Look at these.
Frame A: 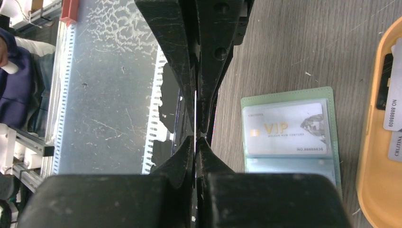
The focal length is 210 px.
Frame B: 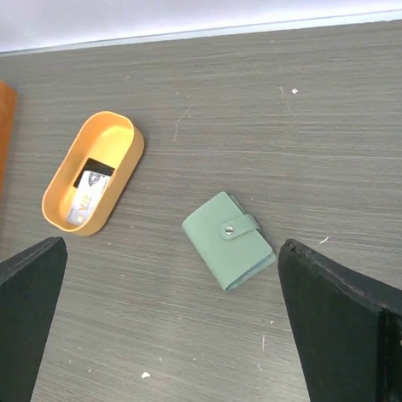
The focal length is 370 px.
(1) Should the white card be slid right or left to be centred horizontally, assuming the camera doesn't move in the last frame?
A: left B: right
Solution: B
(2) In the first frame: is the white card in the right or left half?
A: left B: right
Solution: B
